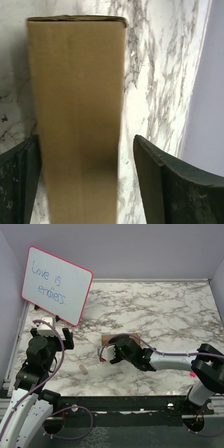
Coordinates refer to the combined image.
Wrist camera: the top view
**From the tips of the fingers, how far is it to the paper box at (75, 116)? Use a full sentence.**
Distance from the claw tips to the paper box at (75, 116) is estimated at 31 millimeters.

